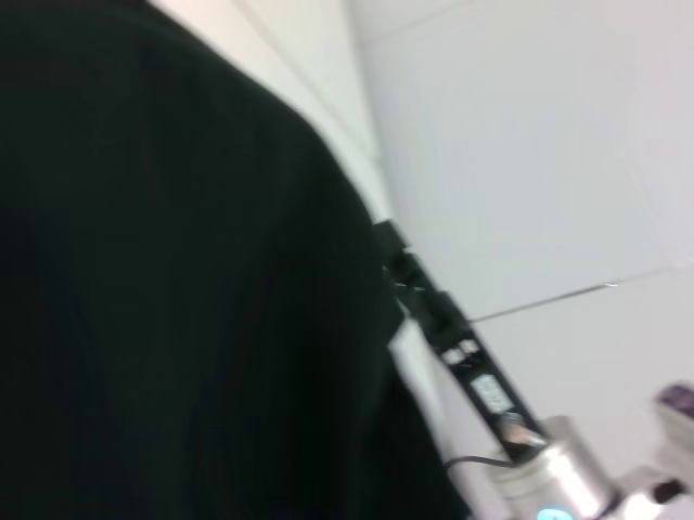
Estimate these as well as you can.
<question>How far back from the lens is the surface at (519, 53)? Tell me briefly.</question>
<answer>From the viewpoint of this photo, the surface at (519, 53) is 710 mm away.</answer>
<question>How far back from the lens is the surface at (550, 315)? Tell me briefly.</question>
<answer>From the viewpoint of this photo, the surface at (550, 315) is 669 mm away.</answer>
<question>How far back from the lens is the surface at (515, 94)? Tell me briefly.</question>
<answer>From the viewpoint of this photo, the surface at (515, 94) is 706 mm away.</answer>
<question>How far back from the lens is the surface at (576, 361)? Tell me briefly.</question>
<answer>From the viewpoint of this photo, the surface at (576, 361) is 656 mm away.</answer>
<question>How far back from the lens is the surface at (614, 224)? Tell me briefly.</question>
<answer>From the viewpoint of this photo, the surface at (614, 224) is 659 mm away.</answer>
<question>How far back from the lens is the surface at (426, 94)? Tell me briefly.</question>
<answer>From the viewpoint of this photo, the surface at (426, 94) is 741 mm away.</answer>
